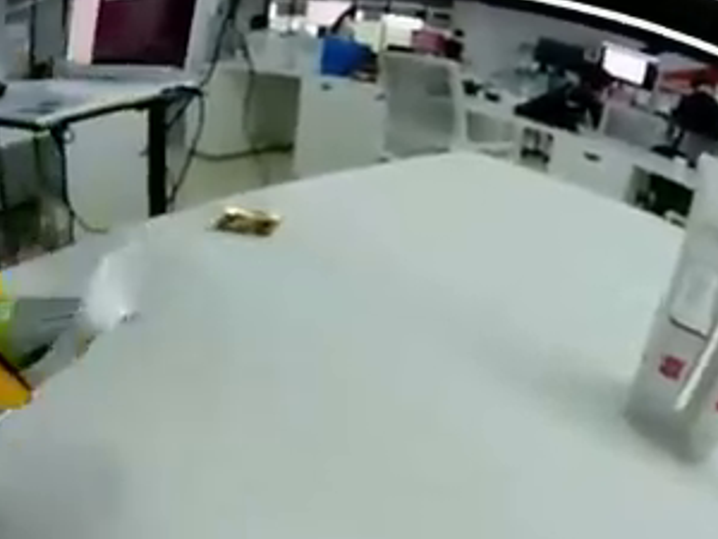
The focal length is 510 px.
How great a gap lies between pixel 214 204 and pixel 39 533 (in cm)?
45.4

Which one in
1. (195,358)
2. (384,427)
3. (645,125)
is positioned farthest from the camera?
(645,125)

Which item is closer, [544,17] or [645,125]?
[645,125]

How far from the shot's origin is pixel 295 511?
213 millimetres

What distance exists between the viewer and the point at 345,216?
595 millimetres

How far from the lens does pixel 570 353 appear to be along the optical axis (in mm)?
383

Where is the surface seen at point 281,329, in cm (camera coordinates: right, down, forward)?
(-5.5, 4.2, 35.4)

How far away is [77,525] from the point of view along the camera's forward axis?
18.1cm

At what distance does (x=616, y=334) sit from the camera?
0.430 metres

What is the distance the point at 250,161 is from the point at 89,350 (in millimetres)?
3459

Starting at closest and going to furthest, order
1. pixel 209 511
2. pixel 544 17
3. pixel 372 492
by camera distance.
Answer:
pixel 209 511 → pixel 372 492 → pixel 544 17

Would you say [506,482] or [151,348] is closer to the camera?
[506,482]

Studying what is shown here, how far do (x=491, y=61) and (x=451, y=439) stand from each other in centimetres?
573.9

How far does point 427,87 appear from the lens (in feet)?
6.301

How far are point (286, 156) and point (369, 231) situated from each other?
332.3 cm

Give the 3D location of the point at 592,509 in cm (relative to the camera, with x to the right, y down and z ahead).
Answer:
(12.9, 12.6, 23.3)

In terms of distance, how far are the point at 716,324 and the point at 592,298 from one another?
233 mm

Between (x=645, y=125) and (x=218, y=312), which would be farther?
(x=645, y=125)

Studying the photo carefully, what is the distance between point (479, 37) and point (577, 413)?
5789mm

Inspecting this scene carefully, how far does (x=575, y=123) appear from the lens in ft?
7.849

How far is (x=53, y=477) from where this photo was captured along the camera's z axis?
0.202 metres

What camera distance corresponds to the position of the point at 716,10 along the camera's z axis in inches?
148.51

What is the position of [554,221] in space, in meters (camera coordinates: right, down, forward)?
(0.296, -0.080, 0.735)
